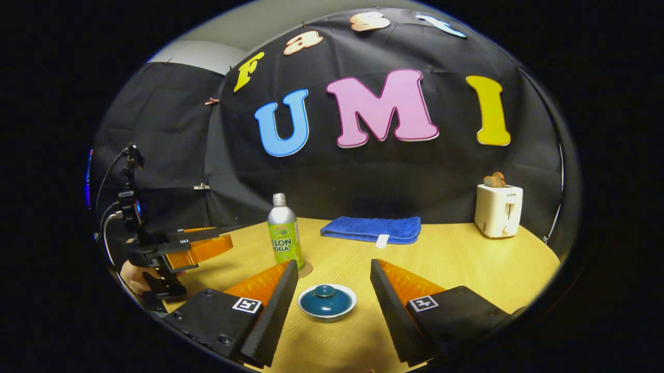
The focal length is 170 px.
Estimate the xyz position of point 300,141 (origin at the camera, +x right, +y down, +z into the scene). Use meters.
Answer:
(-0.153, -0.260, 0.744)

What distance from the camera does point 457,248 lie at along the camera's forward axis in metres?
0.34

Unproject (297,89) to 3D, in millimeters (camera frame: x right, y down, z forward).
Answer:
(-177, -567, 674)

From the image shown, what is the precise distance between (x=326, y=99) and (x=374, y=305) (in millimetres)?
794

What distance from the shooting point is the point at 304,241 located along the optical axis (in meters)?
0.58

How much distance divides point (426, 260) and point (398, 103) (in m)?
0.58

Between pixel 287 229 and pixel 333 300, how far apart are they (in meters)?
0.21

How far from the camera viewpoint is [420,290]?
0.260ft

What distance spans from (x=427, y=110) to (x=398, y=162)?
0.824 feet

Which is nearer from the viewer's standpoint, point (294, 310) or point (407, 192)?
point (294, 310)

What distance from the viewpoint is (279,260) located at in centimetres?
34.1

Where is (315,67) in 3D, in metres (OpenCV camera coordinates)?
(-0.085, -0.680, 0.597)

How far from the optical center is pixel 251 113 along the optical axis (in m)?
0.86

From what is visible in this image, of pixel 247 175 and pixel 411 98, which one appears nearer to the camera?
pixel 411 98

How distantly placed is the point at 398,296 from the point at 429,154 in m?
0.57

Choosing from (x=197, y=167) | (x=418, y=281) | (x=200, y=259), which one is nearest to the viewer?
(x=418, y=281)

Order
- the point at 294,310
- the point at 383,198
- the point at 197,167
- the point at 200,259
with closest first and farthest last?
the point at 200,259 < the point at 294,310 < the point at 383,198 < the point at 197,167

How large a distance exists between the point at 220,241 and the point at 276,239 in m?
0.13

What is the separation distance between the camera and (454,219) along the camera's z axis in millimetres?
523

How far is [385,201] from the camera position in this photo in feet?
2.14

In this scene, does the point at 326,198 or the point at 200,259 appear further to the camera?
the point at 326,198

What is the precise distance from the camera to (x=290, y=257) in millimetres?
340

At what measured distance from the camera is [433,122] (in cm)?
45.6
